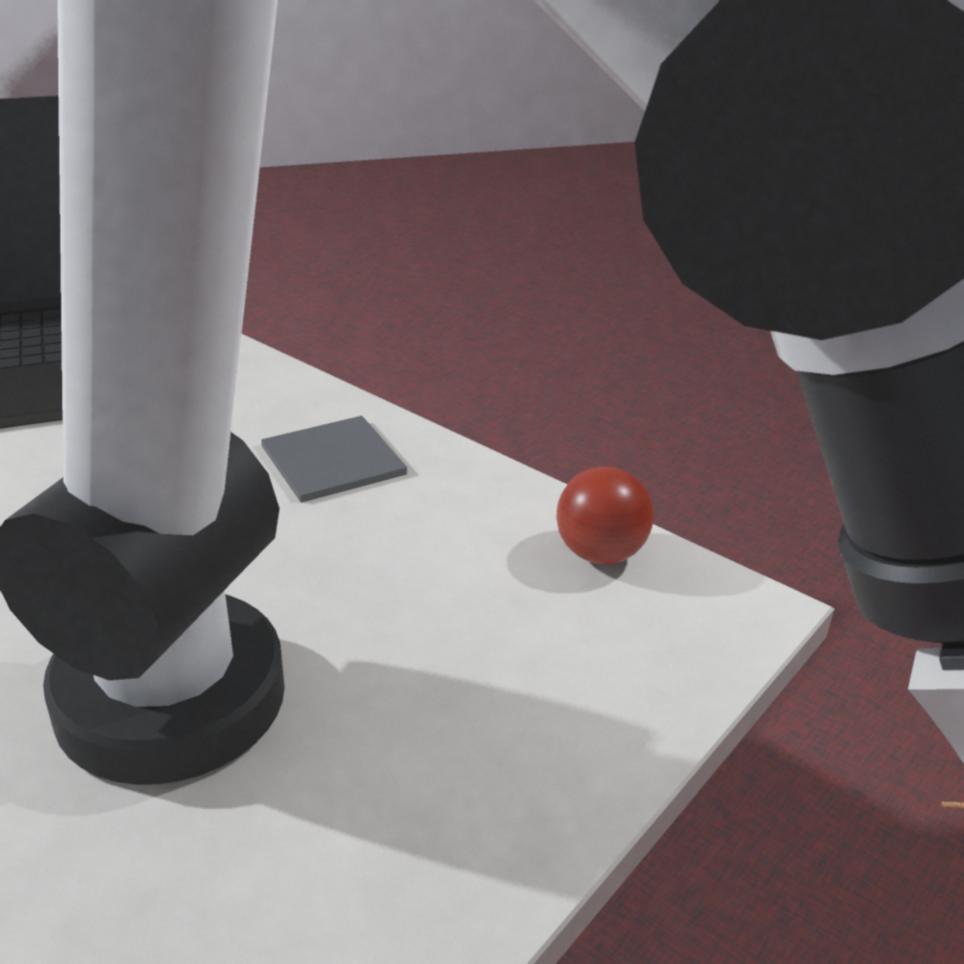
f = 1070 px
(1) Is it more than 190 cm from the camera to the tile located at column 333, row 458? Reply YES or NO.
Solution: NO.
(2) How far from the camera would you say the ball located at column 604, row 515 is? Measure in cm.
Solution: Roughly 72.5 cm.
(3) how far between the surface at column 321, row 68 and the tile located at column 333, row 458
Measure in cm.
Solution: Roughly 345.9 cm.
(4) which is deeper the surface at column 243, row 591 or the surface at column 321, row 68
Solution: The surface at column 321, row 68.
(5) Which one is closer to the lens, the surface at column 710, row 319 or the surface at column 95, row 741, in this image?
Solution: The surface at column 95, row 741.
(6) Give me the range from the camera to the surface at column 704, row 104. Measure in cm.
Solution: Roughly 29.7 cm.
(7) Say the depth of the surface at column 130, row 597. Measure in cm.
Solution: Roughly 51.4 cm.
